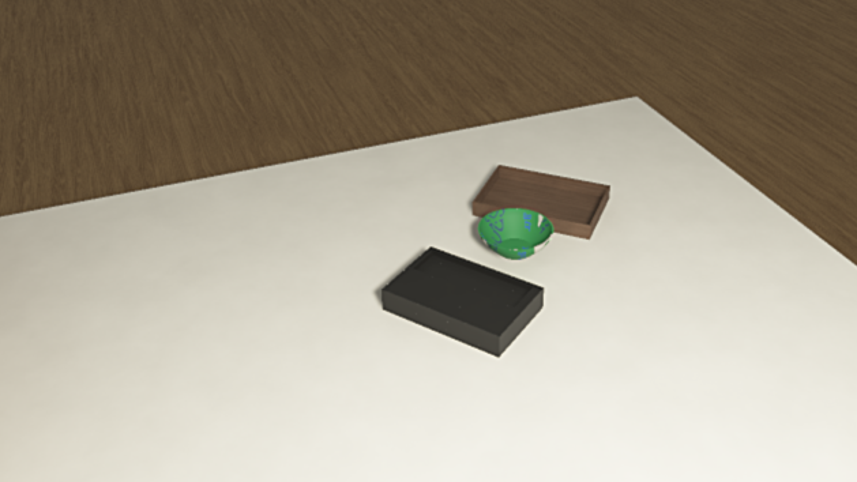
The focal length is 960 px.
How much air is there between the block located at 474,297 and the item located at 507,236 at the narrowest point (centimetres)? 3 cm
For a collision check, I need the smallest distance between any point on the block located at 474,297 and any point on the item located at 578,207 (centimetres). 11 cm
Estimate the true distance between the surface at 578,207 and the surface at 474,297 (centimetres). 24 cm
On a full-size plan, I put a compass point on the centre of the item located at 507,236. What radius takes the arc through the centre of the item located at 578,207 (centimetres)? 10 cm
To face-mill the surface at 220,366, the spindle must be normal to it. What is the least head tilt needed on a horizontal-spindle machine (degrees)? 90 deg
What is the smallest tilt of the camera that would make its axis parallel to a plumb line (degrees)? 56 deg
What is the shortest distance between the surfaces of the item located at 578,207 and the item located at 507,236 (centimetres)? 1 cm
